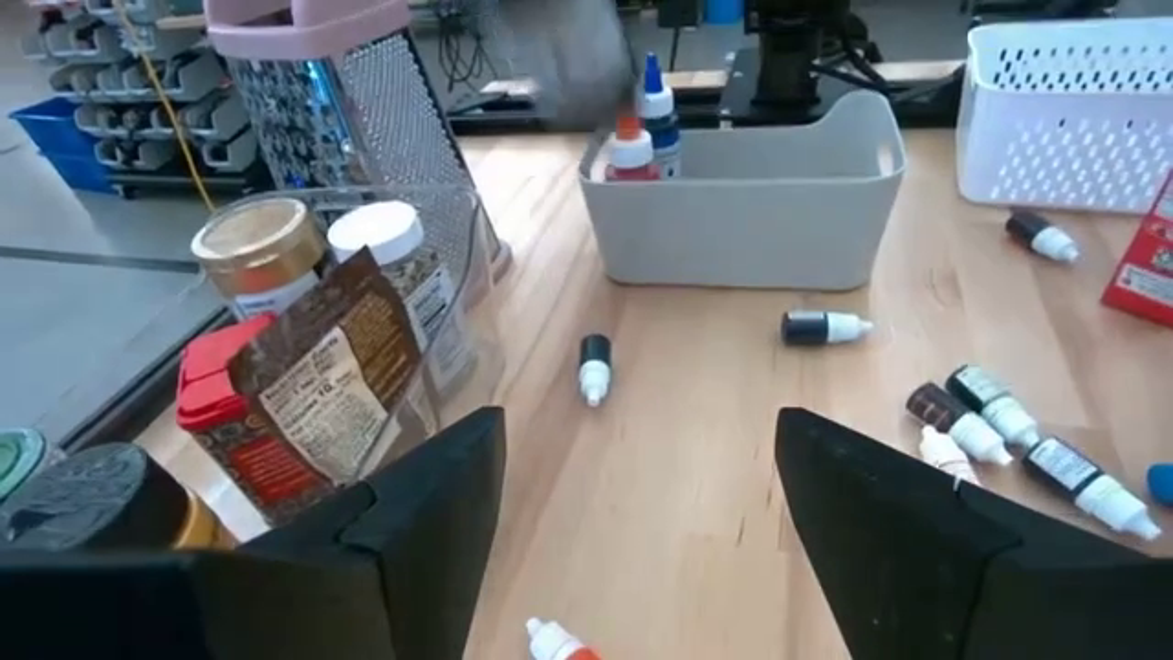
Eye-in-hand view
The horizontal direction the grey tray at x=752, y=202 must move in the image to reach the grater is left.
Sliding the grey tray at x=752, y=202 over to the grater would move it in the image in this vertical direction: up.
